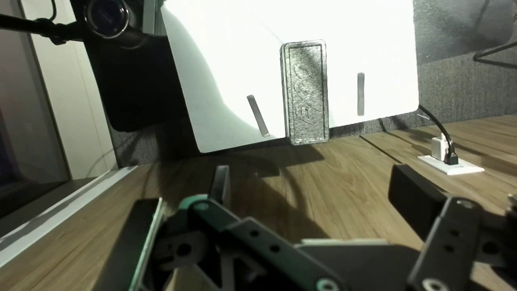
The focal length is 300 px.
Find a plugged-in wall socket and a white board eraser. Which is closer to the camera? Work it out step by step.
Plugged-in wall socket: at (450, 164), depth ≈ 74.3 cm
White board eraser: at (306, 95), depth ≈ 36.2 cm
Depths: 36.2 < 74.3
Closer to the camera: white board eraser
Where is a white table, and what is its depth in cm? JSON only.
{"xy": [226, 52], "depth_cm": 38.4}
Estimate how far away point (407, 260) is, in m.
0.088
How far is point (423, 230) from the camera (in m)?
0.131
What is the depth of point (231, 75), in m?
0.391
